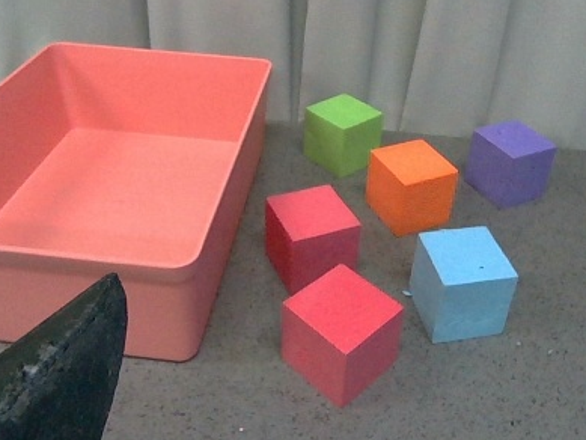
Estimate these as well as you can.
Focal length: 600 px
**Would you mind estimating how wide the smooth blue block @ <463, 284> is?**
82mm or so.

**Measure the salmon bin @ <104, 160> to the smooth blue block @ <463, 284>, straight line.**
About 403mm, straight-line.

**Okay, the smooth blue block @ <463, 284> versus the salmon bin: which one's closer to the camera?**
The smooth blue block sits closer.

